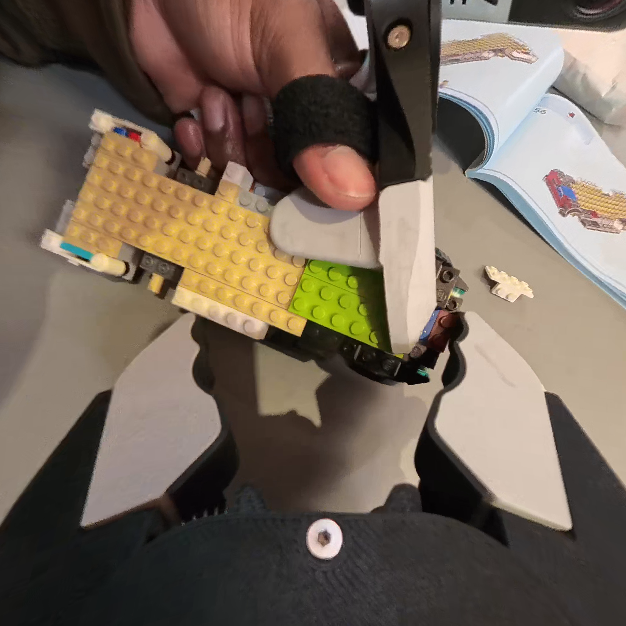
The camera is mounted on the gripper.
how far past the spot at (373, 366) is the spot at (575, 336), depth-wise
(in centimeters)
roughly 7.8 centimetres
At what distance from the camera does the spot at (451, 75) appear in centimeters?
roughly 21.1 centimetres
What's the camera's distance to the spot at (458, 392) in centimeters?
roughly 7.9 centimetres
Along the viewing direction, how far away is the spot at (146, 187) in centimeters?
roughly 13.4 centimetres
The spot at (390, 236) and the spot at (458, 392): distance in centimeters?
roughly 5.0 centimetres
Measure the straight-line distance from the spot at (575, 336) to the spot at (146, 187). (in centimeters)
roughly 26.5 centimetres
